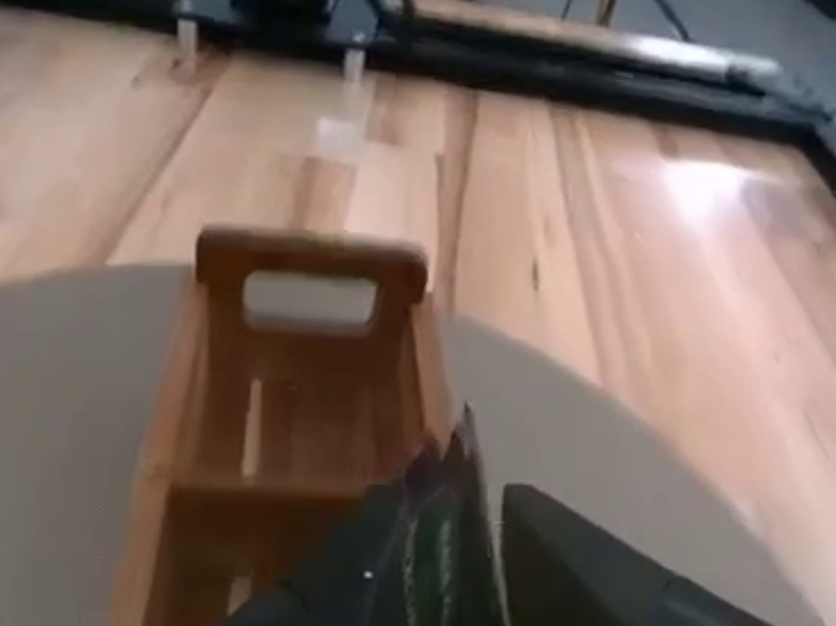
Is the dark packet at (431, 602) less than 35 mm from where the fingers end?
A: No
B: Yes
B
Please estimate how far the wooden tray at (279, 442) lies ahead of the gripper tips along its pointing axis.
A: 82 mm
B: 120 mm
B
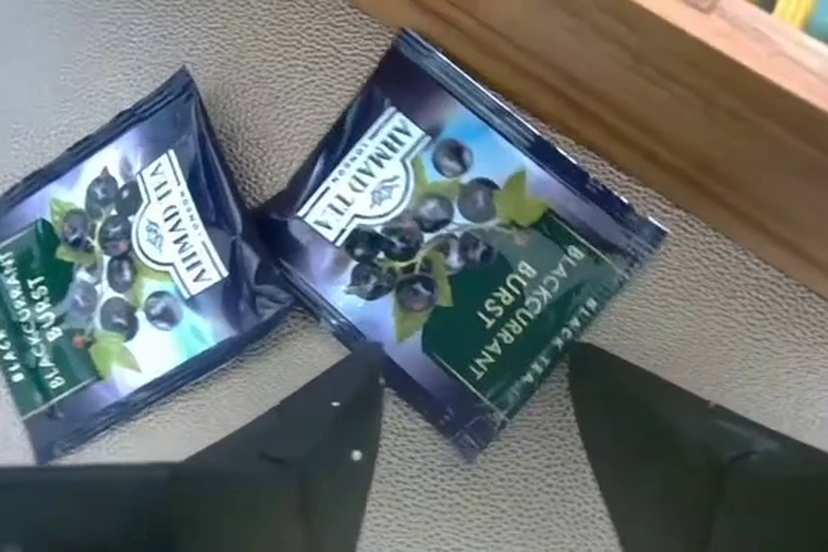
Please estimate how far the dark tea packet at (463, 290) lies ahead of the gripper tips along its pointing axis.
7 mm
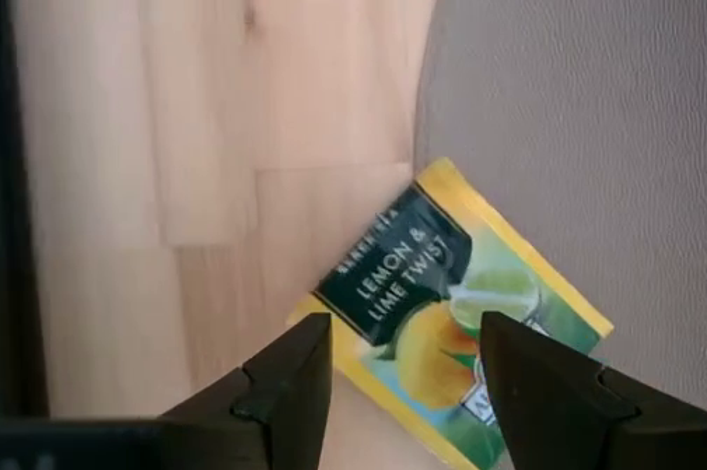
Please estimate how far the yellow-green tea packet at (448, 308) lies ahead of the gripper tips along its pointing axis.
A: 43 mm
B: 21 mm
B
